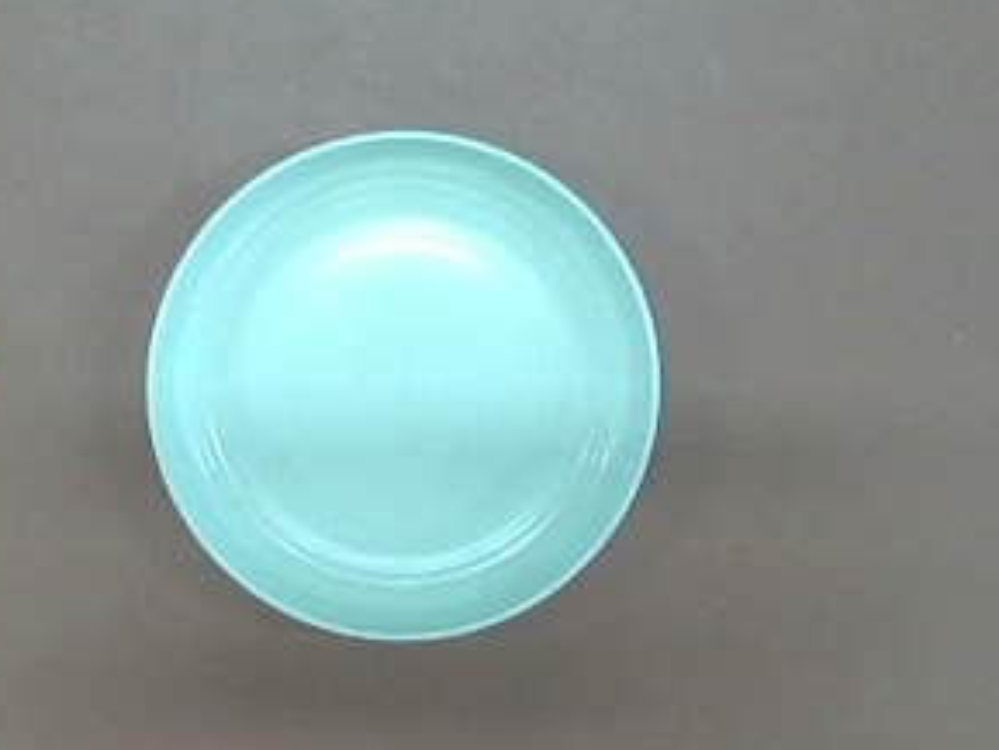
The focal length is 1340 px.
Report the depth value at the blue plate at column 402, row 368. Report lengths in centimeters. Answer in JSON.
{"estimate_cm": 53.5}
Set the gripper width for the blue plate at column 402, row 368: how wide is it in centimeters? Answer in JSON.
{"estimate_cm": 19.7}
